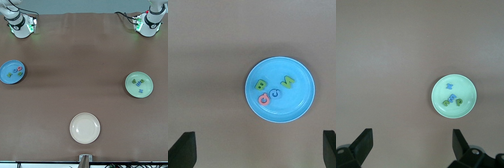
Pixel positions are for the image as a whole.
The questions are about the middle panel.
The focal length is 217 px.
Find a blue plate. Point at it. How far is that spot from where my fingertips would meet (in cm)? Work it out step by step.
Where the fingertips would meet: at (259, 134), depth ≈ 16.4 cm
Blue plate: at (278, 68), depth ≈ 62.1 cm
Ahead = object depth − fingertip depth = 62.1 − 16.4 = 45.7 cm
Right of the fingertips ≈ 2.4 cm
Down from the fingertips ≈ -2.5 cm
Distance = √(ahead² + right² + down²) = √(45.7² + 2.4² + (-2.5)²) = 45.8 cm
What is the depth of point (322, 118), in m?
0.652
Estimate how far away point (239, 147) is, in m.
0.679
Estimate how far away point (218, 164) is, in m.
0.694
